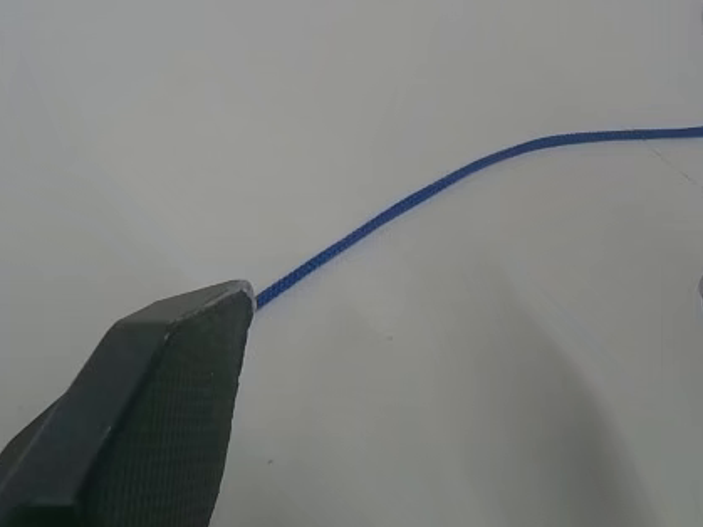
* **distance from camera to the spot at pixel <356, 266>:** 15.5 cm.
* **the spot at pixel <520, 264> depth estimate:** 15.6 cm.
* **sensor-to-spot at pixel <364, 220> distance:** 16.2 cm.
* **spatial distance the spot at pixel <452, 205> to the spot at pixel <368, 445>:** 6.6 cm.
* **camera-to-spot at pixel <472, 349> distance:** 14.3 cm.
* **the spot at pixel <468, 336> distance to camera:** 14.5 cm.
